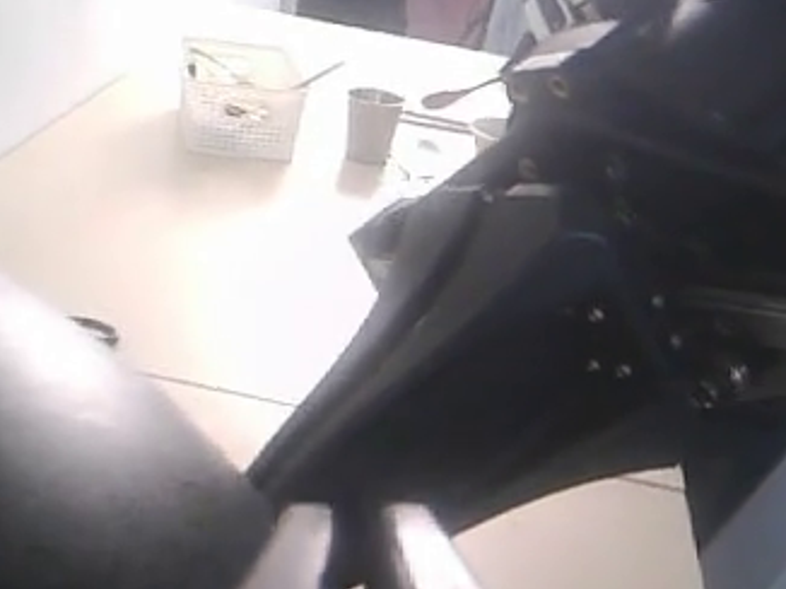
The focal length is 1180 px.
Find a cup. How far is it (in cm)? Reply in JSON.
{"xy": [372, 121], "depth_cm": 125.4}
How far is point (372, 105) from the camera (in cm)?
124.6
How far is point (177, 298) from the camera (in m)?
0.932
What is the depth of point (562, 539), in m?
0.707
